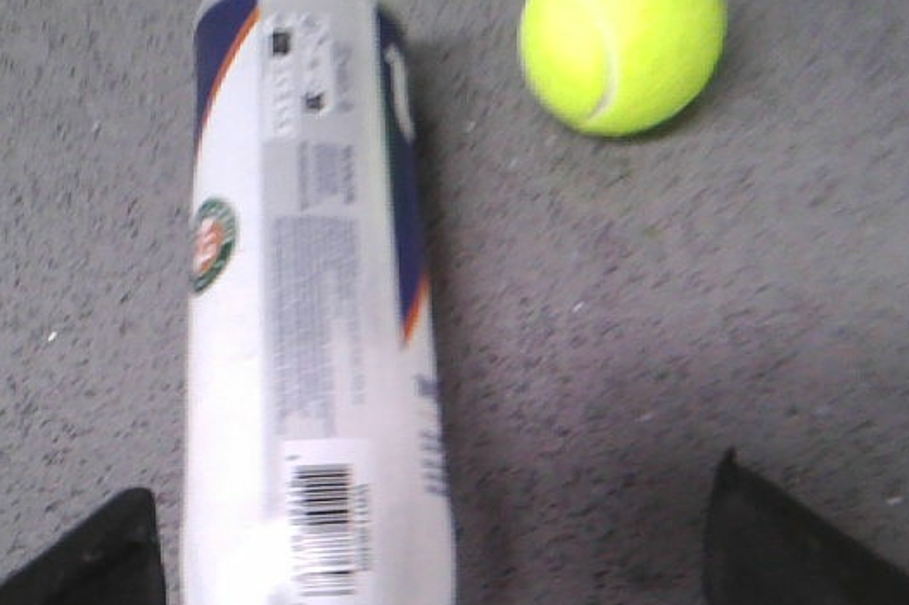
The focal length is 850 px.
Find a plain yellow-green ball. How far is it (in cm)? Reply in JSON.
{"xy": [624, 11], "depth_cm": 26.1}
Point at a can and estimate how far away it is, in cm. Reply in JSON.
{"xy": [317, 534], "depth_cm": 21.3}
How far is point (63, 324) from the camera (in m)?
0.328
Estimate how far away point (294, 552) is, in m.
0.211
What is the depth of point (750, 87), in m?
0.310
